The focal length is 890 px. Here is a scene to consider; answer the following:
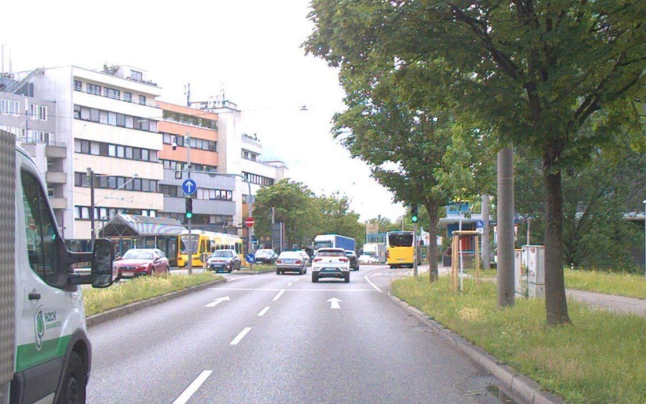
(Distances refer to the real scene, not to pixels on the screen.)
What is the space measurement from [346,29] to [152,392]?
199 inches

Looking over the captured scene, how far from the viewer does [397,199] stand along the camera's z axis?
31.9 meters

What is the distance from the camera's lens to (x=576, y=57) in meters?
12.8

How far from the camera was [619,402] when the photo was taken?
293 inches

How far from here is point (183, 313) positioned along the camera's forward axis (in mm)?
20167

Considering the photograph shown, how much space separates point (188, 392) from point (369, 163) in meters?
23.0

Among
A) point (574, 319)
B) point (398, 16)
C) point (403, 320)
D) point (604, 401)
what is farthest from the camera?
point (403, 320)

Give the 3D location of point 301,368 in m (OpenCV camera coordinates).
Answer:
(-0.27, 2.01, 11.22)

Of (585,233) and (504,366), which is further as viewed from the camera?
(585,233)

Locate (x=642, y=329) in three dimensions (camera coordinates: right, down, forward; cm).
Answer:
(446, 170, 1229)

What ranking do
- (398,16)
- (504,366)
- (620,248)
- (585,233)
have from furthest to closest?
1. (620,248)
2. (585,233)
3. (398,16)
4. (504,366)

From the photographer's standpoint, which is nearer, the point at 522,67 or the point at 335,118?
the point at 522,67

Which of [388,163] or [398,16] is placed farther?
[388,163]

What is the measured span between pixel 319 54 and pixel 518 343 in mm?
6023

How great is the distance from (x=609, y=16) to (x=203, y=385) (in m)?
6.80

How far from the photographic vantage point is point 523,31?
44.3 feet

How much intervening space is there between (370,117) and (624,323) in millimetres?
18957

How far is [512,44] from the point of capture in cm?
1494

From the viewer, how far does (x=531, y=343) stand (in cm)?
1171

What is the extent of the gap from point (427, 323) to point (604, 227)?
3503cm

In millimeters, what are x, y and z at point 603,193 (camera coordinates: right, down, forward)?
(16970, -468, 53498)

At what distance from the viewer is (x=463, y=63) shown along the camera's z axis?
48.7 feet

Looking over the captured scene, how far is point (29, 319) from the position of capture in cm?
571
